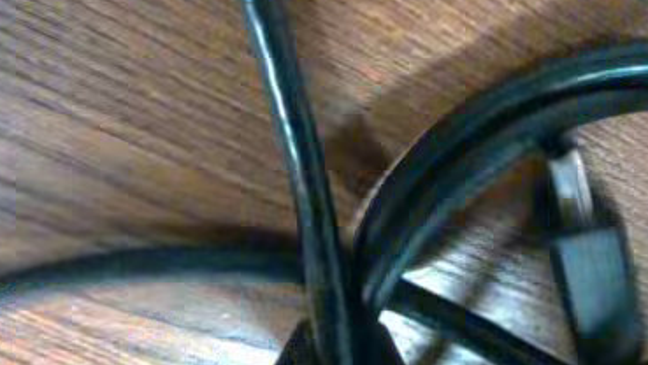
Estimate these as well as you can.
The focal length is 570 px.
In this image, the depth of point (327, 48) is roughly 3.4 in.
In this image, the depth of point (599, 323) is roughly 4.2 in.
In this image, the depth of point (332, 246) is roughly 3.5 in.
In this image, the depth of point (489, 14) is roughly 3.4 in.
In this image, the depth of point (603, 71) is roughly 3.5 in.
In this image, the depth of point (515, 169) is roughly 3.8 in.
